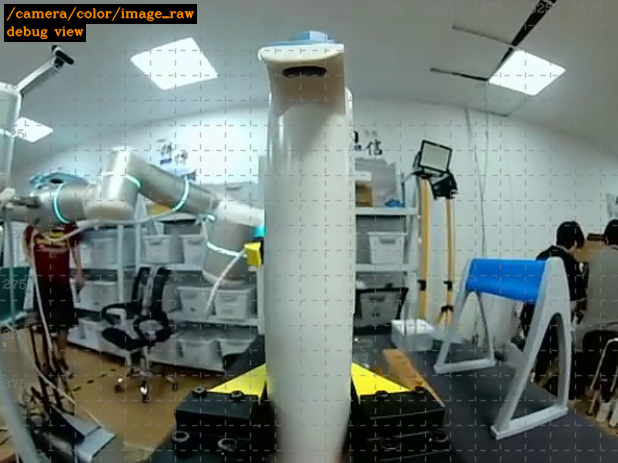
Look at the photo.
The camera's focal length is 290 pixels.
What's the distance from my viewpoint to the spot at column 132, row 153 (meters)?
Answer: 0.63m
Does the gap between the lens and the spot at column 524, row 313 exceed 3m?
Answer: no
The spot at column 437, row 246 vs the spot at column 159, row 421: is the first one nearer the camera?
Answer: no
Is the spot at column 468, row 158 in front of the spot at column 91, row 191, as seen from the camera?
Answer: no
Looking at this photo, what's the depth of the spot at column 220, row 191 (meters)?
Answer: 2.24m
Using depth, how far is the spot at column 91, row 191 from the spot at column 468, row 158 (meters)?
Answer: 3.03m
